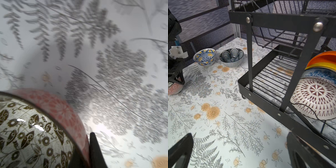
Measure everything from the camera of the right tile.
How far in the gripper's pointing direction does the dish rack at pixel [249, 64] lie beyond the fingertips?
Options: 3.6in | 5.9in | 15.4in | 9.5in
5.9in
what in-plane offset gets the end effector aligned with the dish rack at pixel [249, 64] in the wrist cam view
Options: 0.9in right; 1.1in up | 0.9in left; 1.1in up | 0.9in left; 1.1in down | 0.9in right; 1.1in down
0.9in right; 1.1in up
